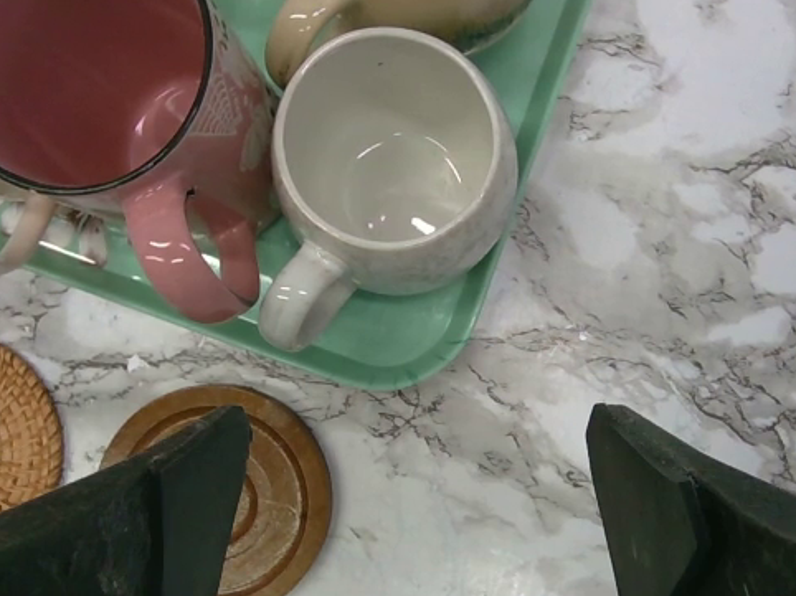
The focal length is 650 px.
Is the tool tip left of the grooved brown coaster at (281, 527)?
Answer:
nope
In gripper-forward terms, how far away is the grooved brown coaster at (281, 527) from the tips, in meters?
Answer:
0.043
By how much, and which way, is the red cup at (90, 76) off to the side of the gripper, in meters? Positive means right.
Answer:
-0.129
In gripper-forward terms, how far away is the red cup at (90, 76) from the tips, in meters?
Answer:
0.158
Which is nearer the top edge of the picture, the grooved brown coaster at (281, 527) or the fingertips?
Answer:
the fingertips
